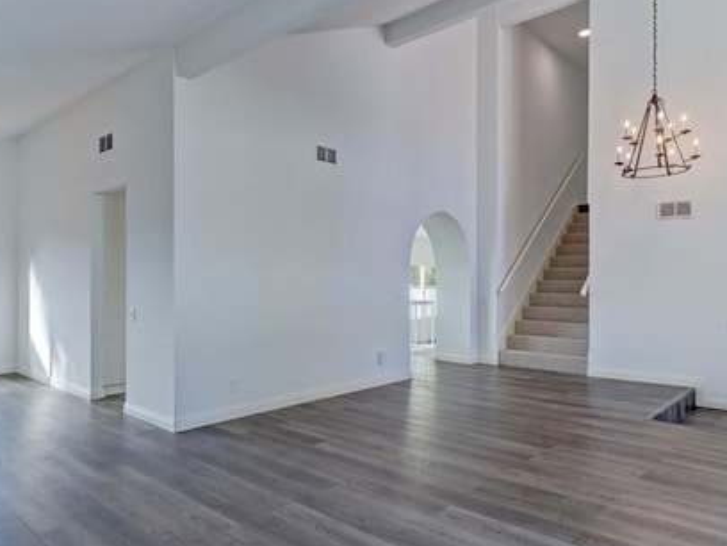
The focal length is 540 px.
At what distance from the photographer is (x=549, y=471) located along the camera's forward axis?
12.4 feet

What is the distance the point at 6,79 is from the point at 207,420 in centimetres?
319

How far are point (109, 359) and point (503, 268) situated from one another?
226 inches

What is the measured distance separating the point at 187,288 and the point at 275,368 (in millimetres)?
1282

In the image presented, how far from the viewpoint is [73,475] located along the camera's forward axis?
11.3 ft

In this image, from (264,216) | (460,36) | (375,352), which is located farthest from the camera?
(460,36)

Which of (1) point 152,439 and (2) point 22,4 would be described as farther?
(1) point 152,439

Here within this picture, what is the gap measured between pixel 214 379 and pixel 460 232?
14.9ft

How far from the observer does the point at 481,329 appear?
8296 mm

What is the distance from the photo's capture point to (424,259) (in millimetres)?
12274

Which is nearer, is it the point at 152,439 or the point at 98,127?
the point at 152,439

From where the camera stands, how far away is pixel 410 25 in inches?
249

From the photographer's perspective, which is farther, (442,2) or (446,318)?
(446,318)

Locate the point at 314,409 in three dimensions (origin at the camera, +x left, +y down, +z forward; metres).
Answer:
(0.50, 1.36, 5.30)

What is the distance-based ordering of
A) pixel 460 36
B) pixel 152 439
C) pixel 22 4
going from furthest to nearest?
1. pixel 460 36
2. pixel 152 439
3. pixel 22 4

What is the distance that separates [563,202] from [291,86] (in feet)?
21.1

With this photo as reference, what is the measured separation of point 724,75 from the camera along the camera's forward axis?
21.2 ft

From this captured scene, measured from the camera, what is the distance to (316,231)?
5.72 m

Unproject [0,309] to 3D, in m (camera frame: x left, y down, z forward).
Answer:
(4.94, 0.50, 6.86)

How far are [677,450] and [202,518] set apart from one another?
3584mm

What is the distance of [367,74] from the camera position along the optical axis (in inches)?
253

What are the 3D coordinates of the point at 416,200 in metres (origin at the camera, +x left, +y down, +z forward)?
(-0.66, -0.93, 7.11)

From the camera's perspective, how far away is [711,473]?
3832 millimetres
